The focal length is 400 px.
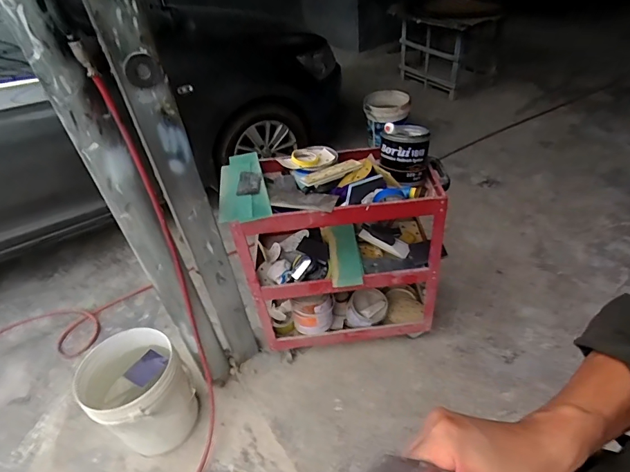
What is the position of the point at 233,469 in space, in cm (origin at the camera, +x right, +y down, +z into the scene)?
(-27.2, 79.4, 139.3)

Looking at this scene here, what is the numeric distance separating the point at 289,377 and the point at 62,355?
3.332 feet

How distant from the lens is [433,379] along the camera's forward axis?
153.4 centimetres

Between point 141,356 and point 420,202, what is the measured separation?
1.068 metres

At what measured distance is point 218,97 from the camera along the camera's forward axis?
84.71 inches

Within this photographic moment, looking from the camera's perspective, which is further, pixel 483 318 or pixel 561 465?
pixel 483 318

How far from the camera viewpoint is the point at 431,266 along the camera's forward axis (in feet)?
4.468

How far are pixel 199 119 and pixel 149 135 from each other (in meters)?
1.219

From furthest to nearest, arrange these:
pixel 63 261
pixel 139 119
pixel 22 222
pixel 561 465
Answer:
pixel 63 261 → pixel 22 222 → pixel 139 119 → pixel 561 465

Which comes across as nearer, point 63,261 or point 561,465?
point 561,465

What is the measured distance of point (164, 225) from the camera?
3.774 feet

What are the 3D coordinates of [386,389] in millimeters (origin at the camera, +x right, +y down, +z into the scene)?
(278, 589, 1535)

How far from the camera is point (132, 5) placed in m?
0.857

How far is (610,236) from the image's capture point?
2003mm

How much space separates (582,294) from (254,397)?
58.66 inches

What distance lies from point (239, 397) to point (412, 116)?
2123 mm

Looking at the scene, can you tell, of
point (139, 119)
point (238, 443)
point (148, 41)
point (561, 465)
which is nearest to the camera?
point (561, 465)

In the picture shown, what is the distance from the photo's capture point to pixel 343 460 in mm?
1349

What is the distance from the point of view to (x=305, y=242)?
58.10 inches

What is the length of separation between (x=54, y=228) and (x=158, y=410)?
1.294 metres

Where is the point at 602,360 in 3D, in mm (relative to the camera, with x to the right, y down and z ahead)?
(237, 102, 318)

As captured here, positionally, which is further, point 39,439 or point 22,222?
point 22,222

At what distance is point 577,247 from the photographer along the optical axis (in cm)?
193.9
